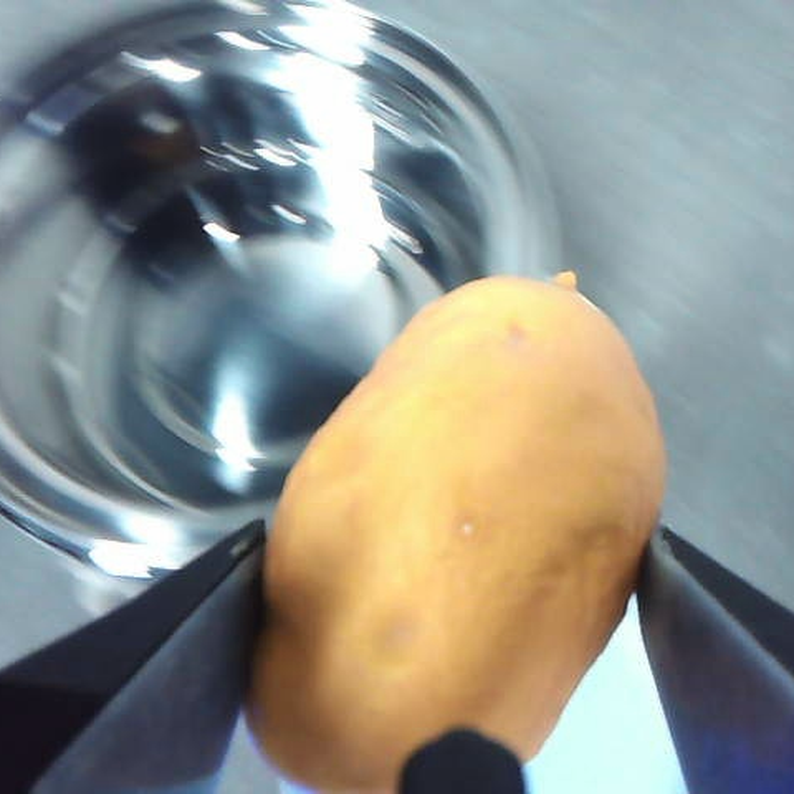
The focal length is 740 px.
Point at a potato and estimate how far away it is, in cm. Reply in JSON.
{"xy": [465, 516], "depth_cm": 9.8}
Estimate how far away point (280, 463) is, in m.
0.346
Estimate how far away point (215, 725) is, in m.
0.105
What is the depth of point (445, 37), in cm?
46.4
